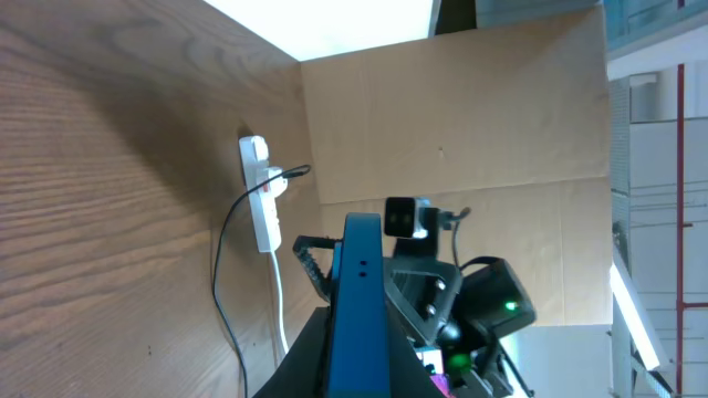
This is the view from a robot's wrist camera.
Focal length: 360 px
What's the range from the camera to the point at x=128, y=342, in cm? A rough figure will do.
35 centimeters
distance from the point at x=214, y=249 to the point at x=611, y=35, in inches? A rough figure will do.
134 inches
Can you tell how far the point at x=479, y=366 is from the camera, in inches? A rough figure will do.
15 inches
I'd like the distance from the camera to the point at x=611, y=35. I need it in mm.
2765 millimeters
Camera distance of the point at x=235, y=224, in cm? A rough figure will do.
57 centimeters
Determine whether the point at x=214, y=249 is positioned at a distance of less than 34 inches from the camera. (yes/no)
yes
